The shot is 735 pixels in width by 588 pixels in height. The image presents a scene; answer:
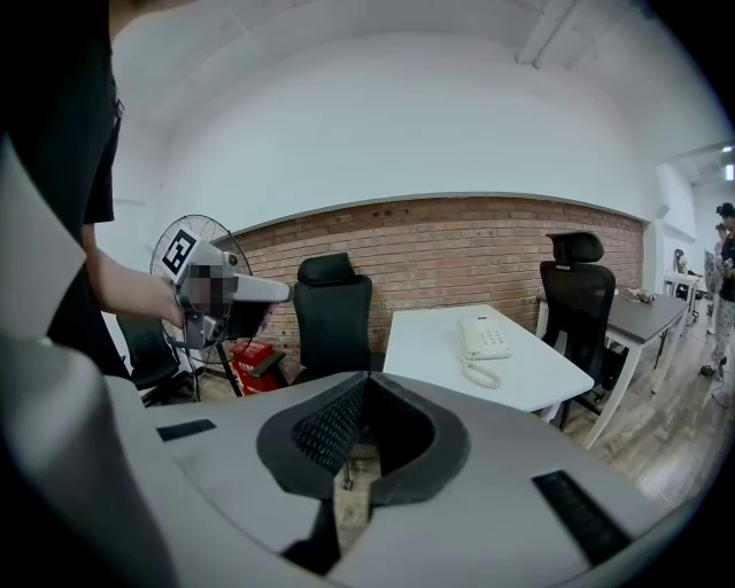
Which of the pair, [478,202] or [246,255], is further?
[246,255]

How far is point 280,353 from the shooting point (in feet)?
2.907

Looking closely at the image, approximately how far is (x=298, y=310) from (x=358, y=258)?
0.517 metres

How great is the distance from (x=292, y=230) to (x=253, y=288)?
3.750ft

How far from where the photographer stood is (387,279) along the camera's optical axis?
1115mm

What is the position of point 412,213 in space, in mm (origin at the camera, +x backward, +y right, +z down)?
(-1022, 270, -473)

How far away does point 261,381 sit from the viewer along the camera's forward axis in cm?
117.8

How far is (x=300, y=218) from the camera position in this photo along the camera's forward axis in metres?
1.132

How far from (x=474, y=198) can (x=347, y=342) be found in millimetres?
1211

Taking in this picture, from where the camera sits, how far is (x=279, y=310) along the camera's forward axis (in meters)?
1.266

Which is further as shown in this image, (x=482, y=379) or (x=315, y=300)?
(x=315, y=300)

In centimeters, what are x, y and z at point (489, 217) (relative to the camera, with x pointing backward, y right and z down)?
(-94.7, 77.5, -45.7)

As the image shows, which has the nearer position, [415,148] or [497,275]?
[415,148]

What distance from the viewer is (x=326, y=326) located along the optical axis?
1.019 m

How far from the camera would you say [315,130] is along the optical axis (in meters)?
0.872

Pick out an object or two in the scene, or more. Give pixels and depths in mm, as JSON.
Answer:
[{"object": "brick wall", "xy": [459, 247], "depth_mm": 1012}]

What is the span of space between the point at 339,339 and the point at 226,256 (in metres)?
0.866

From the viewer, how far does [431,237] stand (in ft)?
3.381
